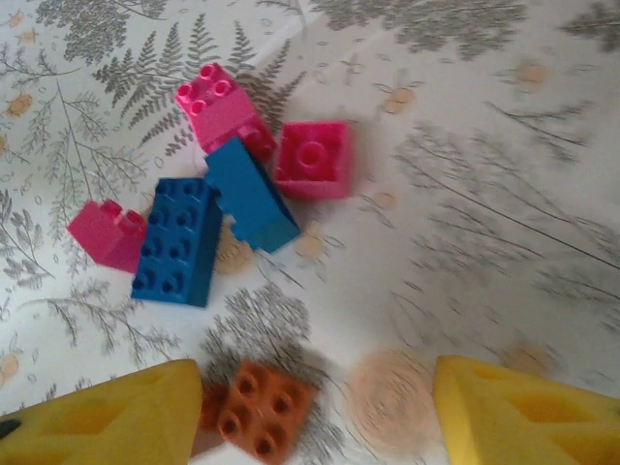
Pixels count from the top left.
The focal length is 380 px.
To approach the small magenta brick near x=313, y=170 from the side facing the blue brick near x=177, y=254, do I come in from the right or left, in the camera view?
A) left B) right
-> A) left
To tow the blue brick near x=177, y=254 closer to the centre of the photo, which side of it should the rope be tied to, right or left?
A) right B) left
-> A) right
